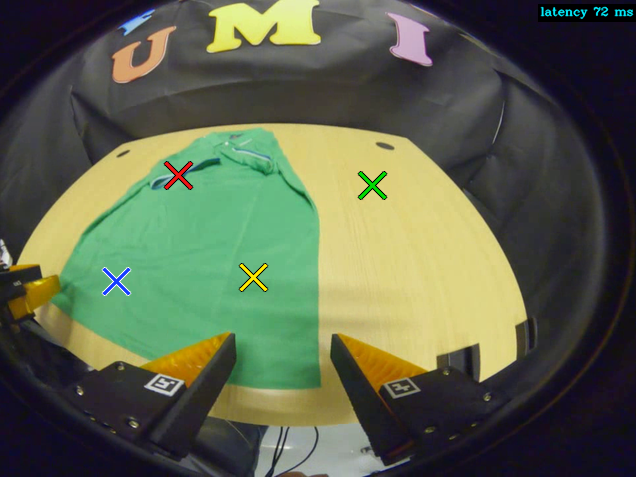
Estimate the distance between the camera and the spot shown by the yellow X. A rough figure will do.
216 millimetres.
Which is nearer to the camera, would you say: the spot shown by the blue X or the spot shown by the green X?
The spot shown by the blue X.
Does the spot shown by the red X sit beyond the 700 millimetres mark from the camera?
No.
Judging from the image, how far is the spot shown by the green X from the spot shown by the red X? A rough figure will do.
367 millimetres.
